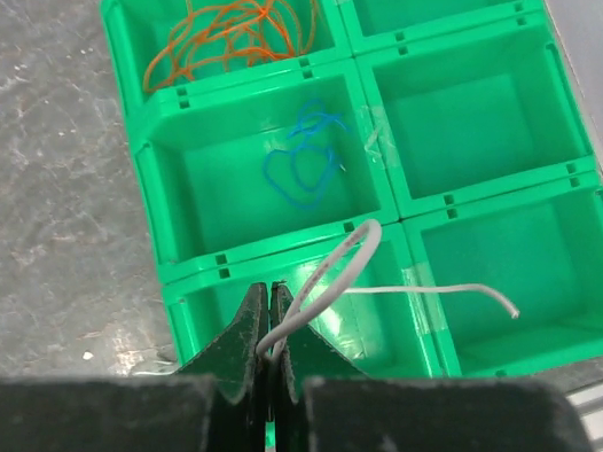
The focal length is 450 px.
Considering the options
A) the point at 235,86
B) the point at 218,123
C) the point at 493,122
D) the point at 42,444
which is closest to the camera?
the point at 42,444

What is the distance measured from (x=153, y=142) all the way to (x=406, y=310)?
0.224 meters

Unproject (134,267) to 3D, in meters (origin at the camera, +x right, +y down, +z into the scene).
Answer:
(-0.141, 0.035, 0.371)

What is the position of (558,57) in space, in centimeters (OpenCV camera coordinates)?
(20.4, -13.3, 37.0)

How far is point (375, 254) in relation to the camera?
33.7cm

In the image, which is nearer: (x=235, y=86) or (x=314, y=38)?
(x=235, y=86)

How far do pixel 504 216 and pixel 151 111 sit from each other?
0.300 meters

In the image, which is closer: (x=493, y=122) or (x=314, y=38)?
(x=314, y=38)

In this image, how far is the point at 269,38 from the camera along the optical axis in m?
0.398

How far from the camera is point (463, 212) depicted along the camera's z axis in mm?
312

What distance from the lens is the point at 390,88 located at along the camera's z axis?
1.224 feet

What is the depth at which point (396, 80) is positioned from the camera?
35.9 centimetres

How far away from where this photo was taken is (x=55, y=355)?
35.7 cm

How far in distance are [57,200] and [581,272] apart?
0.446 meters

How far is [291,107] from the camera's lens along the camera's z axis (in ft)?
1.160

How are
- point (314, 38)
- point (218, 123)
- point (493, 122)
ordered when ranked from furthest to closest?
point (493, 122) → point (314, 38) → point (218, 123)

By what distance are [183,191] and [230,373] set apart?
311mm

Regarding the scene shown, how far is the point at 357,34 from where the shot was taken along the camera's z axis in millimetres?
323

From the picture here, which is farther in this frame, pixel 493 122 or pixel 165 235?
pixel 493 122

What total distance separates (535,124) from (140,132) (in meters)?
0.326

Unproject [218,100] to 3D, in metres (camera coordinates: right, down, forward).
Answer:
(-0.058, -0.087, 0.313)

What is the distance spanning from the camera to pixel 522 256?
15.29 inches

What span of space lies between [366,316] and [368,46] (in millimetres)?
207
